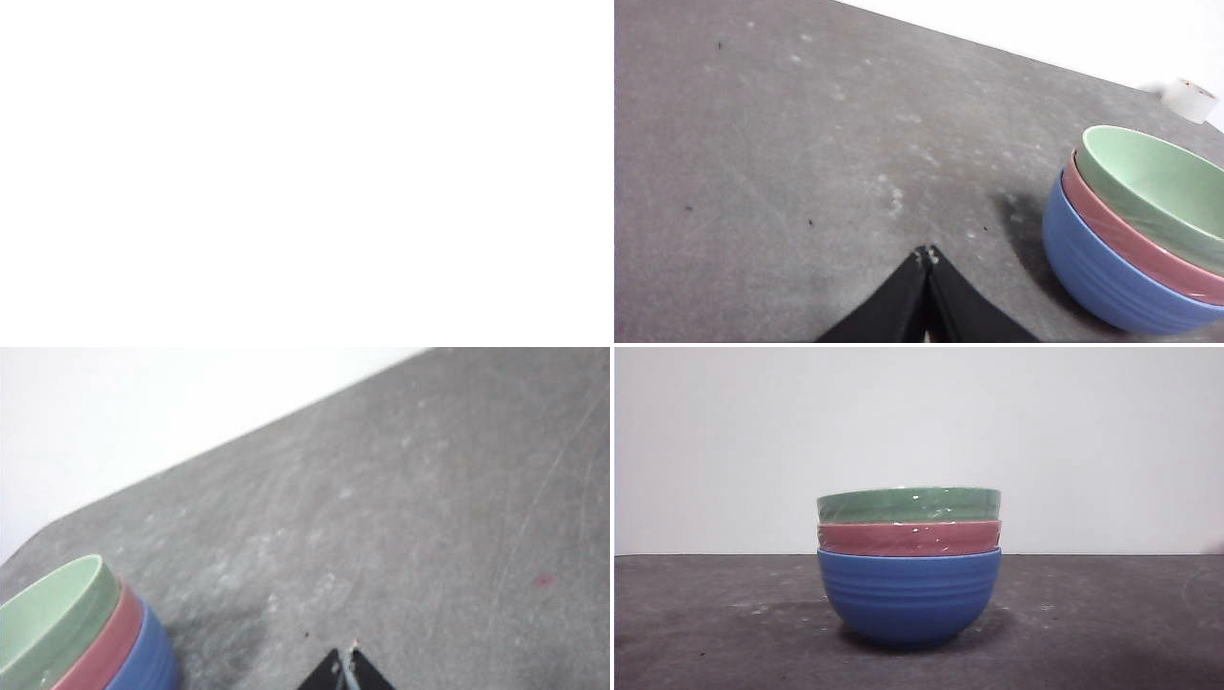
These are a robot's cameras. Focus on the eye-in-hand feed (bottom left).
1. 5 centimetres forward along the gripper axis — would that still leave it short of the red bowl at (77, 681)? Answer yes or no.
Yes
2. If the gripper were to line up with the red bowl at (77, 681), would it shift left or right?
In this image, the red bowl at (77, 681) sits on the gripper's left.
